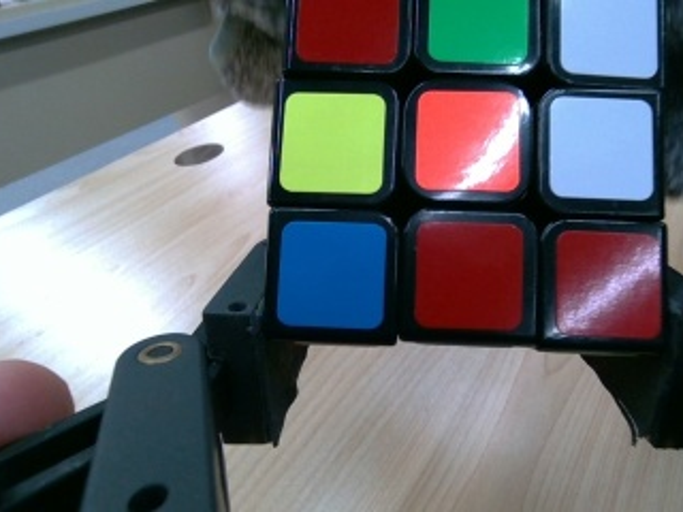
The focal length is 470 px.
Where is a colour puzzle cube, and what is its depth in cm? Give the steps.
Location: (468, 229)
Endpoints: (272, 175), (660, 175)
Span in pixels = 660 - 272 = 388 px
Physical span: about 6.1 cm
Distance from the camera = focal length * physical span / span in pixels = 470 * 6.1 / 388 = 7.4 cm
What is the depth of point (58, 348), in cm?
26.0
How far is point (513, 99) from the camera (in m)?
0.073
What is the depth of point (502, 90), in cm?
7.3
